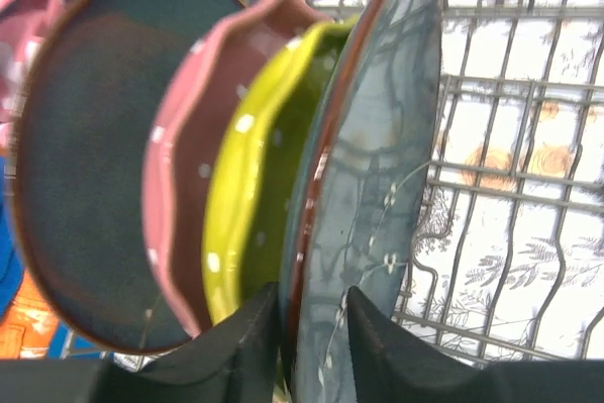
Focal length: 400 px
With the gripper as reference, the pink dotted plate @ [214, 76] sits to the left.
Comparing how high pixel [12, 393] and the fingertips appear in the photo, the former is lower.
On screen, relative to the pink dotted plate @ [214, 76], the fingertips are lower.
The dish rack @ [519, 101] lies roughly 238 mm from the fingertips.
